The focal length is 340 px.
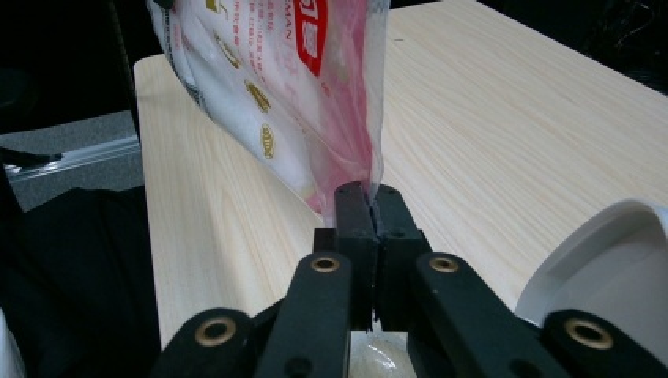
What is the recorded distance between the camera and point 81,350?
0.261 metres

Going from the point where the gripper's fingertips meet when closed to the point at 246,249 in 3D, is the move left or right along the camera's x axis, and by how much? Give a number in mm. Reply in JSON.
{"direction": "left", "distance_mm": 79}

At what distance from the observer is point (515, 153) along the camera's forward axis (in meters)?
0.349

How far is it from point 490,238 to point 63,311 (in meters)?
0.362

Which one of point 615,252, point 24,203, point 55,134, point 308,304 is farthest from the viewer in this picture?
point 55,134

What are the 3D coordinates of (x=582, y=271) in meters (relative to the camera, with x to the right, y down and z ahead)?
(0.081, 0.027, 0.111)

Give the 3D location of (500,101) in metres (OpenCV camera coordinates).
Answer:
(0.201, -0.105, 0.412)

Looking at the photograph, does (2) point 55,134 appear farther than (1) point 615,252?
Yes

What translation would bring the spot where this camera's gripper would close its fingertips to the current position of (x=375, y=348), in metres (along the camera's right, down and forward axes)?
(0.017, 0.093, 0.099)

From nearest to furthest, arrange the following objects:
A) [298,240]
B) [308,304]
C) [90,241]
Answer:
[308,304]
[298,240]
[90,241]

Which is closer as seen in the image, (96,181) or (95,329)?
(95,329)

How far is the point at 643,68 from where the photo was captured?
1539mm

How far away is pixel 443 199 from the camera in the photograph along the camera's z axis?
0.309 m

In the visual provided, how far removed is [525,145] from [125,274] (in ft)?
1.421

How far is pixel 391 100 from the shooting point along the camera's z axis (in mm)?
415

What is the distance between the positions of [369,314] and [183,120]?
374 millimetres

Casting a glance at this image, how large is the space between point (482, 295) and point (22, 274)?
1.297 feet

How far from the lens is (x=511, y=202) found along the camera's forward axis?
0.306 m

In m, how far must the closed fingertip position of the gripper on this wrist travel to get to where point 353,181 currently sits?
0.014

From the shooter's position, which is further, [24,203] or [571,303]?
[24,203]

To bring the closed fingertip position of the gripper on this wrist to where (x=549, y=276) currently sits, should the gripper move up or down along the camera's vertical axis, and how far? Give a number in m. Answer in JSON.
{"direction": "down", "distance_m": 0.024}

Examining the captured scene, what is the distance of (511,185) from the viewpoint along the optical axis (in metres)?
0.321

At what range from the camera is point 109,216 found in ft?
1.236

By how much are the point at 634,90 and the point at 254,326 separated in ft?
1.821

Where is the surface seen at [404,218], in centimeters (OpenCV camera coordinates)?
(1.8, 0.8, 8.9)

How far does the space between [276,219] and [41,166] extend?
1.327m

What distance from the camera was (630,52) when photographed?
153.8 cm
